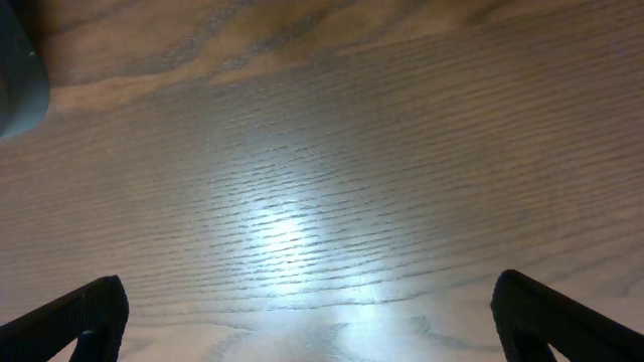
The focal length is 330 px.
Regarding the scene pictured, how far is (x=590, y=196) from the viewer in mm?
187

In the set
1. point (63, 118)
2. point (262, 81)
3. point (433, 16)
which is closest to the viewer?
point (433, 16)

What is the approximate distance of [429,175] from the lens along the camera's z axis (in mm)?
193

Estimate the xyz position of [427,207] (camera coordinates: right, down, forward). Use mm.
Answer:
(66, 17, 200)

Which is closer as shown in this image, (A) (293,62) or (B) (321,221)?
(A) (293,62)

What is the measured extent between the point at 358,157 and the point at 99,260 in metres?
0.207

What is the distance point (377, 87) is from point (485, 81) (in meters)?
0.056

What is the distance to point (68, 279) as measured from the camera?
0.251 m

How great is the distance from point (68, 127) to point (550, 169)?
0.294 metres

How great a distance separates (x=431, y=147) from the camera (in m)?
0.187

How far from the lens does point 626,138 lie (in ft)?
0.571

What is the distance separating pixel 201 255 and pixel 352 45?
6.70 inches

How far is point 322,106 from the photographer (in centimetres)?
18.5

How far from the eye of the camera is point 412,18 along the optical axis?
0.543ft

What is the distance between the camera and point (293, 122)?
0.624 feet

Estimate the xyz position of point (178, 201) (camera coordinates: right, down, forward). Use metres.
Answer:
(-0.093, 0.015, 0.217)

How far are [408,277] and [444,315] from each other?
0.134ft

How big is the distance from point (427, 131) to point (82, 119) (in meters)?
0.211

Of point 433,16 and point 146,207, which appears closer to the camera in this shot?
point 433,16

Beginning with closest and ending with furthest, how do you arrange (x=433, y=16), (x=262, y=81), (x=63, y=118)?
(x=433, y=16) → (x=262, y=81) → (x=63, y=118)

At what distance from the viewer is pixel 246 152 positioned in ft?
0.655

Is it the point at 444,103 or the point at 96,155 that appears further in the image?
the point at 96,155

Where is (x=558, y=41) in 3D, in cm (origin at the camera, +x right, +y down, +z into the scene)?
(12.0, -6.9, 16.2)
